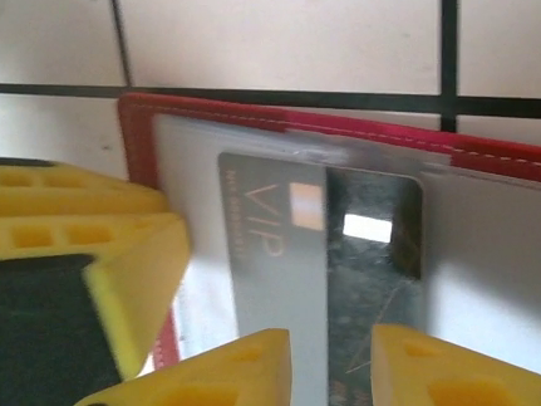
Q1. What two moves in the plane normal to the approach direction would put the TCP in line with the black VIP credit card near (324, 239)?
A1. left: 0.0 inches, up: 0.3 inches

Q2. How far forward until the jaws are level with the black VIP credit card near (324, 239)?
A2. 1.1 inches

